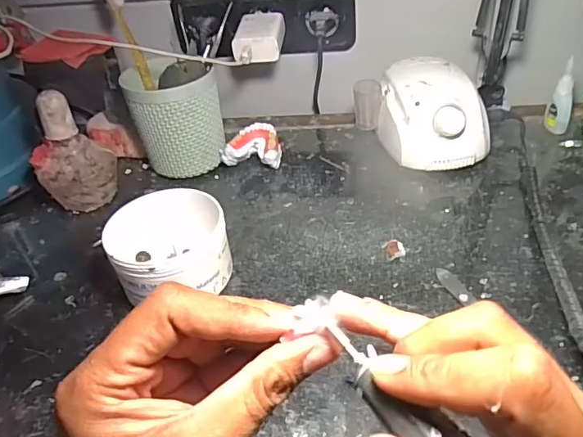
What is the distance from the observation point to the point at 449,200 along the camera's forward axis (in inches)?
18.64

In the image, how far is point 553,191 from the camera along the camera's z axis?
0.465m

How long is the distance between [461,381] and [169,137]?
430 millimetres

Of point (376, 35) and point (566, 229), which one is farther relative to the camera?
point (376, 35)

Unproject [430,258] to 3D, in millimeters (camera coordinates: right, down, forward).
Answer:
(121, 34, 416)

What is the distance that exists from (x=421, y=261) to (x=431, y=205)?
80 millimetres

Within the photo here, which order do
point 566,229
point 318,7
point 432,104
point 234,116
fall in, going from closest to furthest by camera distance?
point 566,229
point 432,104
point 318,7
point 234,116

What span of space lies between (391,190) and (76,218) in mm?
324

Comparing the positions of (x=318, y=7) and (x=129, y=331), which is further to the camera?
(x=318, y=7)

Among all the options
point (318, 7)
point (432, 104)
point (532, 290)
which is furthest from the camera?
point (318, 7)

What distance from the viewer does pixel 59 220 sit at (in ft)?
1.679

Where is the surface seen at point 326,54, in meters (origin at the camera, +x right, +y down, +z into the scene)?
(0.045, -0.207, 0.606)

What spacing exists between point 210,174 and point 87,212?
0.131 metres

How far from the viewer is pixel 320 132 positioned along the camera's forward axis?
601mm

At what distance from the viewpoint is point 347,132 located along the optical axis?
1.953ft

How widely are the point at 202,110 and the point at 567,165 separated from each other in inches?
15.36

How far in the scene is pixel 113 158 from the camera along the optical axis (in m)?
0.512

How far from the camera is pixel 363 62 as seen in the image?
2.020 ft

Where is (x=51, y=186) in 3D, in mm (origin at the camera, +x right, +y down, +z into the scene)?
(-232, -31, 486)

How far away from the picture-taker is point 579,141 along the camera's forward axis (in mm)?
522

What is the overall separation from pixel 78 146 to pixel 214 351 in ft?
1.136

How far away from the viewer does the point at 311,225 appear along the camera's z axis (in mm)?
465

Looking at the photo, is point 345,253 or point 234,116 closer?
point 345,253
